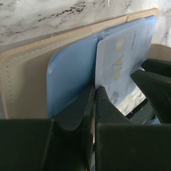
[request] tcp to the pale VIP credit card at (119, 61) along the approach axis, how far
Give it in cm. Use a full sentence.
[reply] The forward offset of the pale VIP credit card at (119, 61) from the gripper's fingertips along the tool axis is 2.4 cm.
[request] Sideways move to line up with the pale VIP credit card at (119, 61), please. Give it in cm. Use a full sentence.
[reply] For the fingers to line up with the pale VIP credit card at (119, 61), the hand should shift 2.1 cm right.
